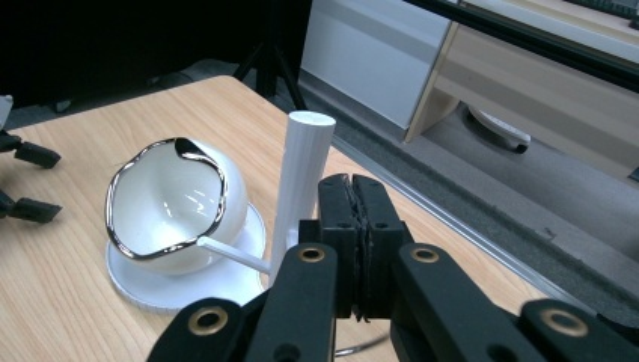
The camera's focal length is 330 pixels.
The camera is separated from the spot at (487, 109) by 1.36 metres.
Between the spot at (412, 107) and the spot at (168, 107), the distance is 1.24 metres.
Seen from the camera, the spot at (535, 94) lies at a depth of 1.22 metres.
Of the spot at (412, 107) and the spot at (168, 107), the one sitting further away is the spot at (412, 107).
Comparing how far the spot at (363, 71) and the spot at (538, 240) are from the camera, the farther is the spot at (363, 71).
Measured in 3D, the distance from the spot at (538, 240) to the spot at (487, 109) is 0.58 metres.
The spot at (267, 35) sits 1.51 metres from the camera.
